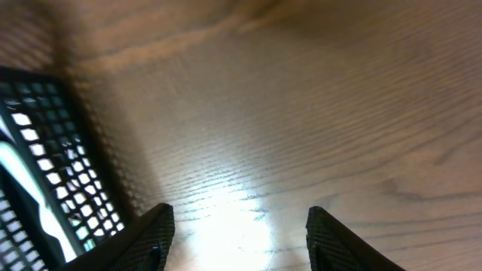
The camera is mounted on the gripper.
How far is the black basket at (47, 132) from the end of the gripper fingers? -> The gap is 7.4 in.
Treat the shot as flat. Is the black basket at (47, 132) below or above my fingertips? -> The black basket at (47, 132) appears above the fingertips in the shot.
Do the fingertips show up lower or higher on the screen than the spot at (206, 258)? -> In the photo, the fingertips appear higher than the spot at (206, 258).
